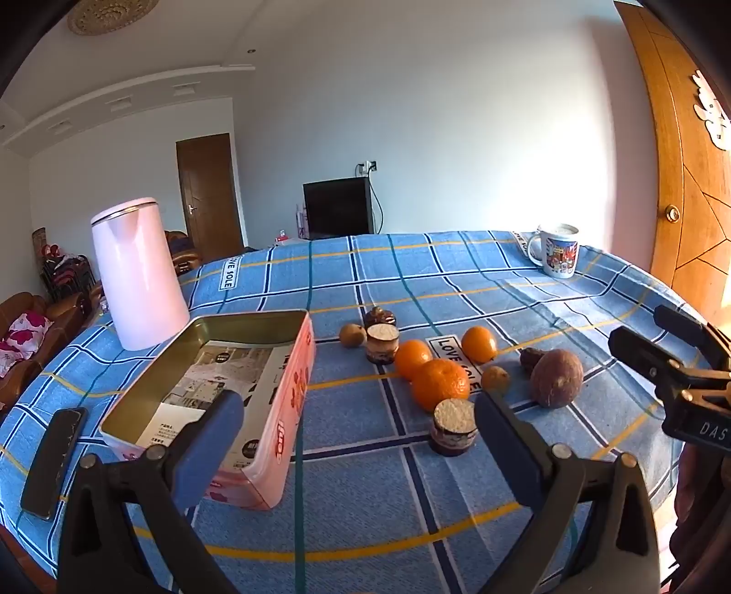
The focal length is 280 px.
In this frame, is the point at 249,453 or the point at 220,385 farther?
the point at 220,385

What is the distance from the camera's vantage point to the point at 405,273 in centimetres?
48.3

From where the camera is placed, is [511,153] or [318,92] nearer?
[511,153]

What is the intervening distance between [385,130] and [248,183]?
108.06 inches

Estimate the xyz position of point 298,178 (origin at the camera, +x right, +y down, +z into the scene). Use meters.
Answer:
(-0.573, -1.303, 2.451)

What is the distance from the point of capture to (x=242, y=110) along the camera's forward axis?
2.976 metres

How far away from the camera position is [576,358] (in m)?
0.176

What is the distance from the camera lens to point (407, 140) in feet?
4.660

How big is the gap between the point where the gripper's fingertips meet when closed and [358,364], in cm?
14.8

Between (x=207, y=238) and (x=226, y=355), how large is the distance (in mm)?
4283

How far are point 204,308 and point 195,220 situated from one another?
4065 millimetres

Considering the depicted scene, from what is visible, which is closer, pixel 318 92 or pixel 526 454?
pixel 526 454

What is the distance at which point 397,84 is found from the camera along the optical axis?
4.147 ft

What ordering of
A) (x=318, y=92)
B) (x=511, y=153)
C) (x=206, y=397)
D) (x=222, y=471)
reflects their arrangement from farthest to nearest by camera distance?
(x=318, y=92) > (x=511, y=153) > (x=206, y=397) > (x=222, y=471)

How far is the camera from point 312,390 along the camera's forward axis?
0.815 feet

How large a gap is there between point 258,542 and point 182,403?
0.543ft

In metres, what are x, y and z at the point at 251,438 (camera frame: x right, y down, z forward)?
(-0.084, 0.099, 0.193)

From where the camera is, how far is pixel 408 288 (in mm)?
442

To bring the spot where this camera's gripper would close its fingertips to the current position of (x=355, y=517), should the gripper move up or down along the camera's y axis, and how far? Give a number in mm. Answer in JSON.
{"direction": "down", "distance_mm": 88}

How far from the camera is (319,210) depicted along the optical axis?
2.051 metres

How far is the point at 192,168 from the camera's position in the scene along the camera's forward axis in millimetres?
3251

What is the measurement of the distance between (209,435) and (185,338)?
0.249 m

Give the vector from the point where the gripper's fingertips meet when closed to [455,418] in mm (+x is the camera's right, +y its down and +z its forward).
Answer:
(65, 35, 37)

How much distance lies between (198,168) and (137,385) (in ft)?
14.544

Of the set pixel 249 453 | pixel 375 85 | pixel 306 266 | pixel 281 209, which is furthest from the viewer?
pixel 281 209

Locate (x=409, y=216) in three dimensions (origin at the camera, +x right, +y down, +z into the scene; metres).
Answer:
(0.321, -0.595, 1.636)

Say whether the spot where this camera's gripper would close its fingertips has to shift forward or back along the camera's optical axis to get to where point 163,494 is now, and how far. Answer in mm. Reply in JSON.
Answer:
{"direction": "back", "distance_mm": 86}
